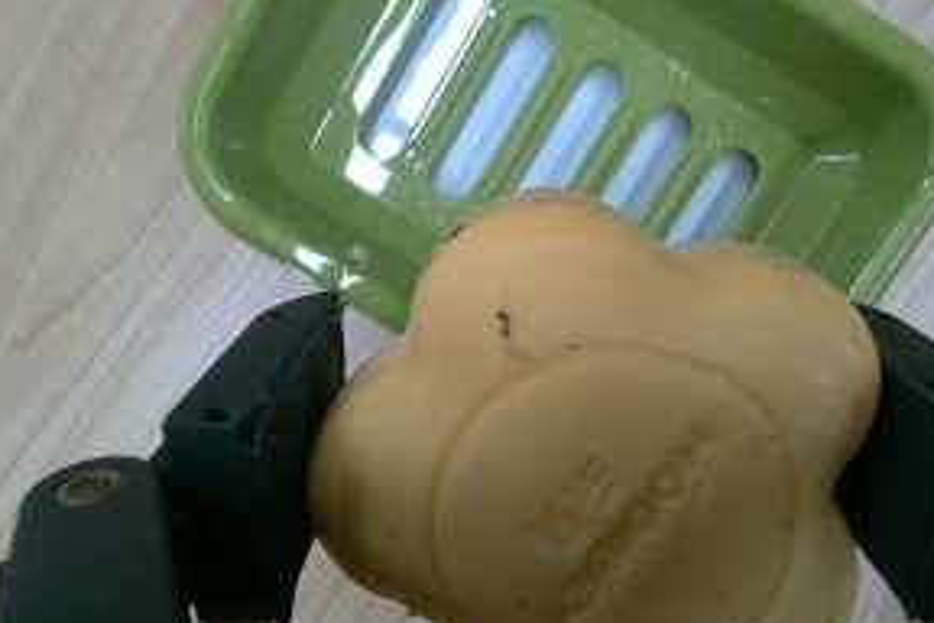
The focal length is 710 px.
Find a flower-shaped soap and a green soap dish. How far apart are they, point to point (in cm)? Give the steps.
Flower-shaped soap: pixel (585, 452), depth ≈ 6.2 cm
Green soap dish: pixel (432, 76), depth ≈ 15.1 cm
Gap across the image ≈ 6.9 cm
Depth gap = 15.1 - 6.2 = 8.9 cm
Straight-line distance = √(gap across the image² + depth gap²) = √(6.9² + 8.9²) = 11.3 cm
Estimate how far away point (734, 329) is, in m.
0.064
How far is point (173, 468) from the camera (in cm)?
6.6
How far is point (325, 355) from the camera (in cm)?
8.6
